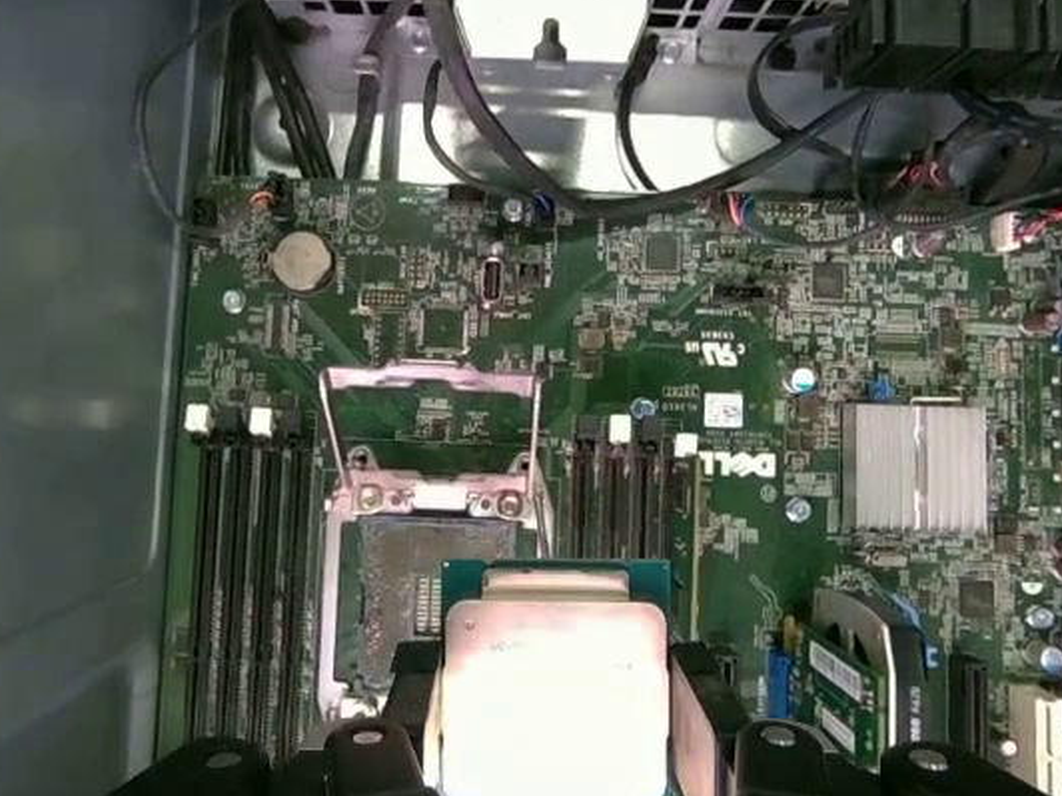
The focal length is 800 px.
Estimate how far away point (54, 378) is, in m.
0.195
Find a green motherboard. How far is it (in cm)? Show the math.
Location: (697, 346)
Edges: (176, 463), (1058, 490)
Span in pixels = √((1058 − 176)² + (490 − 463)²) = 882 px
Physical span ≈ 30.0 cm
Depth = focal length × physical span / span in pixels = 800 × 30.0 / 882 = 27.2 cm
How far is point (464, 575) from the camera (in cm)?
15.4
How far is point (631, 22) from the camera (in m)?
0.196
